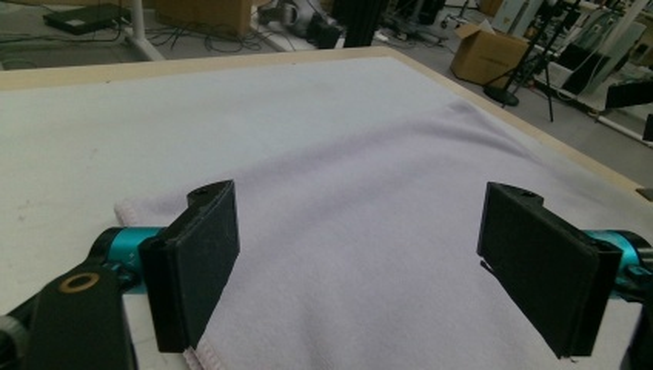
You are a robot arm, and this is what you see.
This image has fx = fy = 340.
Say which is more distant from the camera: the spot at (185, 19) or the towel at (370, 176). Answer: The spot at (185, 19), by depth.
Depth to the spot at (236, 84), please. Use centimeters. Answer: It's roughly 33.4 cm from the lens.
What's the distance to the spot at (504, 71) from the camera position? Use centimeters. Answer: That's 249.2 cm.
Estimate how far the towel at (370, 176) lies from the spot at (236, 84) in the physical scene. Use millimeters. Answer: Looks like 169 mm.
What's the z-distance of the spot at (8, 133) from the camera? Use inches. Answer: The camera is 8.3 in from the spot at (8, 133).
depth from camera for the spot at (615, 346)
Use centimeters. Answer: It's about 20.1 cm away.
